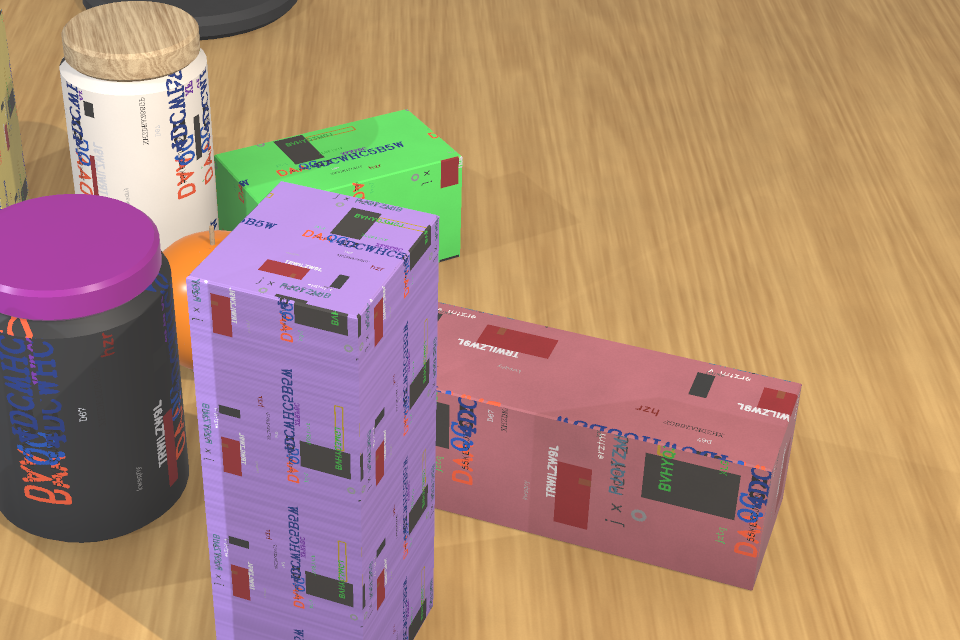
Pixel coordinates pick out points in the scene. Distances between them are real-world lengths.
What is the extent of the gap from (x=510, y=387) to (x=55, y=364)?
0.20 meters

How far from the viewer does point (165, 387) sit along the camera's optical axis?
737 millimetres

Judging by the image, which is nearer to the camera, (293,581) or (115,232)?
(293,581)

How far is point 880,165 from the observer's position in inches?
42.18

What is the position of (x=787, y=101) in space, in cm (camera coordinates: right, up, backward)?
(20.9, 14.9, -114.3)

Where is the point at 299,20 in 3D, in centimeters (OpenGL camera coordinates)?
(-13.2, 22.0, -123.0)

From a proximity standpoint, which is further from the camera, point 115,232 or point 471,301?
point 471,301

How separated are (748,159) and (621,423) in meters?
0.39

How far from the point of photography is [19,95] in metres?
1.12

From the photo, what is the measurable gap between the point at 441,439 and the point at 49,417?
0.17 m

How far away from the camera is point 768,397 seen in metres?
0.75

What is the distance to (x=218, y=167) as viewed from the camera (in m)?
0.92

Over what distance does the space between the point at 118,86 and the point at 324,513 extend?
0.31 meters

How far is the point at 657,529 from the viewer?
743 millimetres

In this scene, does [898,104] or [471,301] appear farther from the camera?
[898,104]

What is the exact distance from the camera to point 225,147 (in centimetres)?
106.7

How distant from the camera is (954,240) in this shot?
39.26 inches
